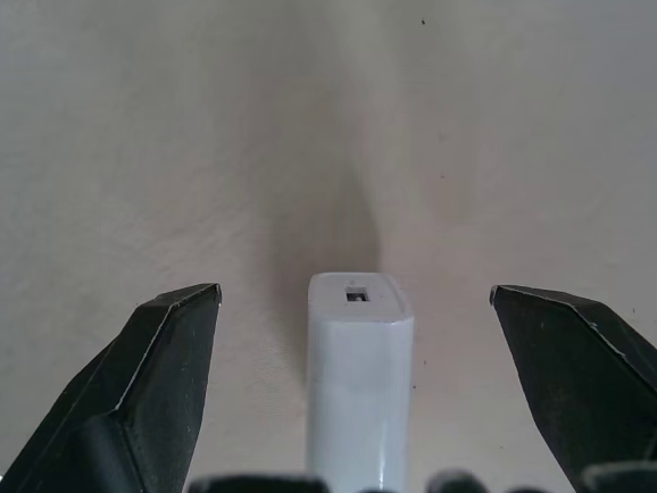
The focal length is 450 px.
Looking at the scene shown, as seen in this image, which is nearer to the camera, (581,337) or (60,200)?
(581,337)

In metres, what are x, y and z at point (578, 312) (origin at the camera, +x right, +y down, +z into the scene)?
(0.042, 0.011, 0.076)

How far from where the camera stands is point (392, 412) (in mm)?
103

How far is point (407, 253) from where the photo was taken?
12.8cm

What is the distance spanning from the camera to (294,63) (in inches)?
4.50

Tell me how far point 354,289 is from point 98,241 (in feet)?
0.243

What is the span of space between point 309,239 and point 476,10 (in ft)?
0.240

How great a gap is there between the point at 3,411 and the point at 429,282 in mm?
137

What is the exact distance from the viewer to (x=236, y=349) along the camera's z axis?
0.438 ft

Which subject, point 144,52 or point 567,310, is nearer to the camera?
point 567,310

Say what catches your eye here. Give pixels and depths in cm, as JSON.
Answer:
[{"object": "small white cube-shaped charger", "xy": [359, 378], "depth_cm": 10.0}]

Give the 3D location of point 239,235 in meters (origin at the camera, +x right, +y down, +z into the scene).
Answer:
(-0.025, -0.003, 0.126)

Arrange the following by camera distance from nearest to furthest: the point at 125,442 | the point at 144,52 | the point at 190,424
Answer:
the point at 125,442, the point at 190,424, the point at 144,52

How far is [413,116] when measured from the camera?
4.69 inches

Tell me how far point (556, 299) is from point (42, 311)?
136 mm

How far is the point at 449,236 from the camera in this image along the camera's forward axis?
0.417 feet

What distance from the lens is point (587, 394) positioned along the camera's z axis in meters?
0.073

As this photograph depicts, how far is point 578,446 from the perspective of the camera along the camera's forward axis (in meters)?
0.075
